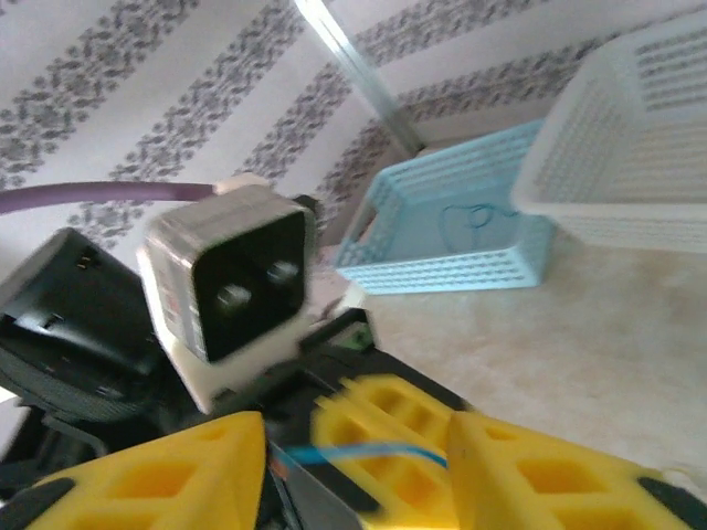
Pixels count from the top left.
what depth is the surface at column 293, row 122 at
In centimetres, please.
Approximately 76.8 centimetres.
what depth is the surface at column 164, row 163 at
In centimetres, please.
Approximately 65.8 centimetres.
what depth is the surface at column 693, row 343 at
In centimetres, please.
Approximately 36.0 centimetres.
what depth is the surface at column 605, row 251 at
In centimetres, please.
Approximately 46.5 centimetres.
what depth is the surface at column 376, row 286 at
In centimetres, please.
Approximately 64.2 centimetres.
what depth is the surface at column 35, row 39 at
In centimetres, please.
Approximately 54.9 centimetres.
